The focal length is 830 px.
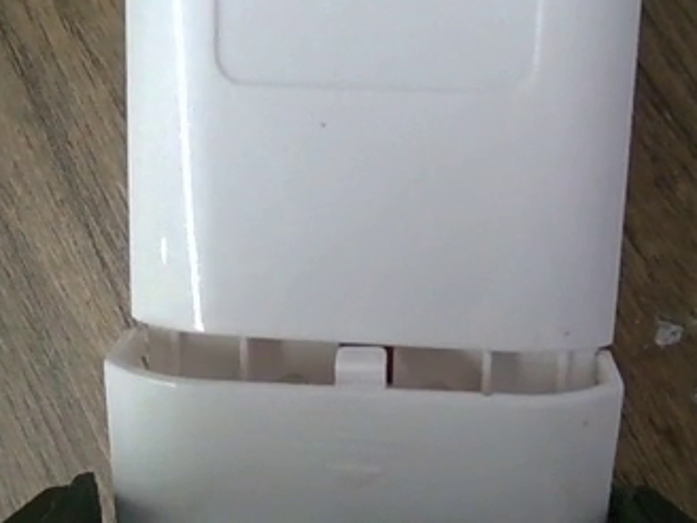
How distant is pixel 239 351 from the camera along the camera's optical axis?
0.089m

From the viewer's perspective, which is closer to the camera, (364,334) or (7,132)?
(364,334)

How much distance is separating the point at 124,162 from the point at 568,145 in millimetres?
72

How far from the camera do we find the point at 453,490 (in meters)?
0.086

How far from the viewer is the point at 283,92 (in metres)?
0.082

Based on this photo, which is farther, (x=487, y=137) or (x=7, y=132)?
(x=7, y=132)

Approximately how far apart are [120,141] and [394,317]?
2.47 inches

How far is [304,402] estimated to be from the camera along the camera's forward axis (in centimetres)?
8.6

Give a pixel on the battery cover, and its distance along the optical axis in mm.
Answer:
[364,494], 87 mm

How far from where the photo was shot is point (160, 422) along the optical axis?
88 mm

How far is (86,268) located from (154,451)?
0.049 m

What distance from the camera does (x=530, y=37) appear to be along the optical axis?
0.079m

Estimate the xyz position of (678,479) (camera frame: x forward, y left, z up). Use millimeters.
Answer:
(101, -41, -27)

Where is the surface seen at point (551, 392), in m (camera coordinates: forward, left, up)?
(0.086, -0.021, -0.013)

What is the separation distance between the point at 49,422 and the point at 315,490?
64 millimetres

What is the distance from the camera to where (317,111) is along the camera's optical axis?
0.270 feet

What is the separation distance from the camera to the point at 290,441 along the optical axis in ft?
0.284
